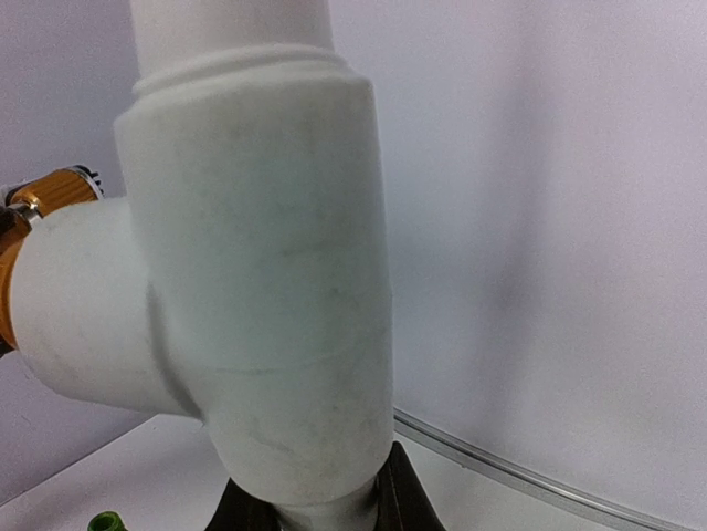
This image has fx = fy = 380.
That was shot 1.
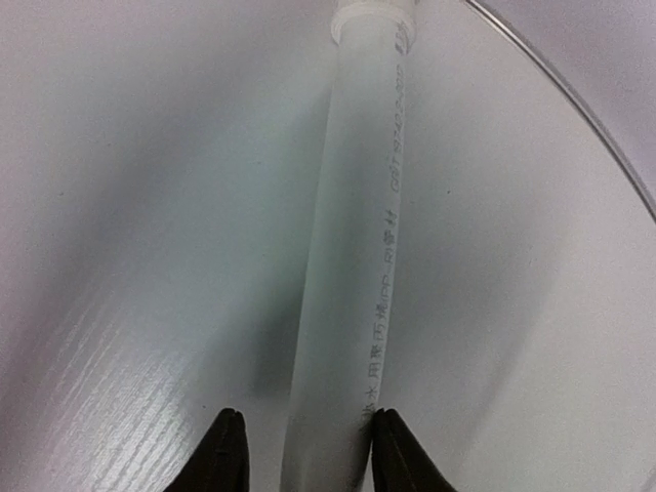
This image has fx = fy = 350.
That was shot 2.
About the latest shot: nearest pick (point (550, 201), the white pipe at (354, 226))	the white pipe at (354, 226)
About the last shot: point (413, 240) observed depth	126 millimeters
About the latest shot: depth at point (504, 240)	135 millimeters
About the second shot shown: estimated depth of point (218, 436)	69 millimeters
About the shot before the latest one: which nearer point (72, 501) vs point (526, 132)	point (526, 132)
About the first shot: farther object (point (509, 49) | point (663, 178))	point (509, 49)
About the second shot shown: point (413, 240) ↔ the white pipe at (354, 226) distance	42 millimeters
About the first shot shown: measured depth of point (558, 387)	390 millimeters
